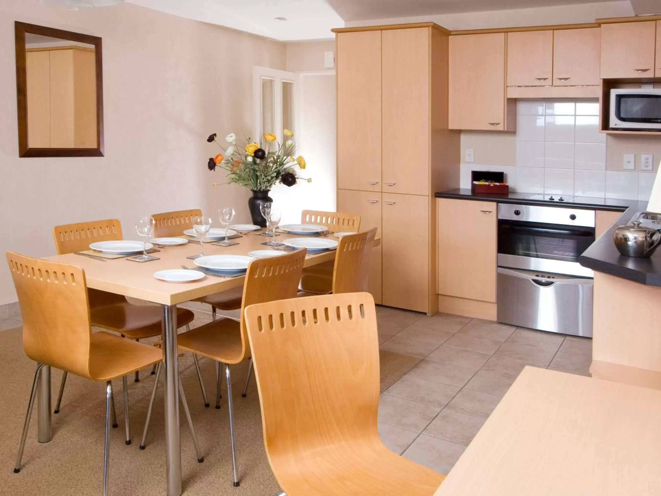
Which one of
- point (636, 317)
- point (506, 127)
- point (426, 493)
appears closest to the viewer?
point (426, 493)

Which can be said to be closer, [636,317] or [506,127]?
[636,317]

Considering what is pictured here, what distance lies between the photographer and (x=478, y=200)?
15.3 feet

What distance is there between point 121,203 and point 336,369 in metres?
4.11

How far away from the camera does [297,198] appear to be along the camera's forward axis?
7779mm

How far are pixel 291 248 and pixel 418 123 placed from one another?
1852 millimetres

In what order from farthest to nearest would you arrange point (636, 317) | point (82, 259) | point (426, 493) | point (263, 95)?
point (263, 95)
point (82, 259)
point (636, 317)
point (426, 493)

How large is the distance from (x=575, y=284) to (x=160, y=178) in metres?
3.59

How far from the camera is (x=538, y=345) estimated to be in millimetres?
4250

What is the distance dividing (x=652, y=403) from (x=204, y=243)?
2.50 metres

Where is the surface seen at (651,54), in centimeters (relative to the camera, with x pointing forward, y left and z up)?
(411, -200, 121)

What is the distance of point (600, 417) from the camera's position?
1.34 meters

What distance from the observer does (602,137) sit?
183 inches

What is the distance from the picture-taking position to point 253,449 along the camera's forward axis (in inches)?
112

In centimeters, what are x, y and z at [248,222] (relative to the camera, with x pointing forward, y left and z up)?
(685, 86, 26)

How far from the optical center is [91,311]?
321 cm

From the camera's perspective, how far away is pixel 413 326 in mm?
4683

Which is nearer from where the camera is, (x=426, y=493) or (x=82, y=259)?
(x=426, y=493)

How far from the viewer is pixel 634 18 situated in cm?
411

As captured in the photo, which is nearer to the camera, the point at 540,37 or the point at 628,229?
the point at 628,229

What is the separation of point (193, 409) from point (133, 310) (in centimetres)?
58

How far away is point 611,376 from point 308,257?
4.88 ft

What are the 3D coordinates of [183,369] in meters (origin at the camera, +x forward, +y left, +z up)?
(3.84, 0.86, -0.71)
